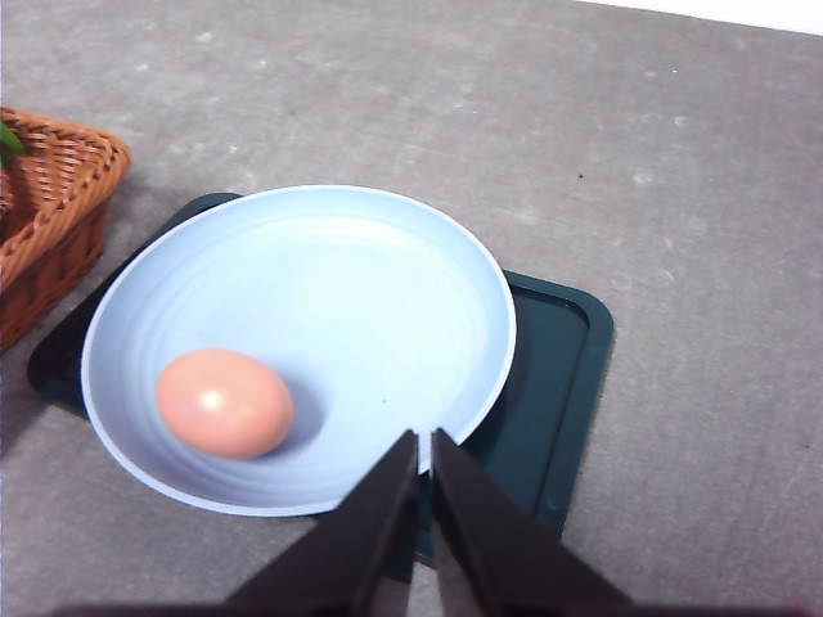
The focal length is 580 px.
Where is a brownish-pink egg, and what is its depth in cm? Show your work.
Position in the image: (224, 404)
Edges: (162, 371), (287, 433)
Apparent span = √((287 − 162)² + (433 − 371)²) = 140 px
True span ≈ 5.6 cm
Depth = focal length × true span ÷ apparent span = 580 × 5.6 ÷ 140 = 23.2 cm
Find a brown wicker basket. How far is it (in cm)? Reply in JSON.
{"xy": [67, 237], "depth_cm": 29.5}
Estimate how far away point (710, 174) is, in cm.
39.6
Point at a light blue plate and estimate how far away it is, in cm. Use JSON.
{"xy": [378, 307], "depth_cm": 31.0}
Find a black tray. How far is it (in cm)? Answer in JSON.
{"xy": [530, 440], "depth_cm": 26.3}
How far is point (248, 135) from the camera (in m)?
0.432
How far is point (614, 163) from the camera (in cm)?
40.5
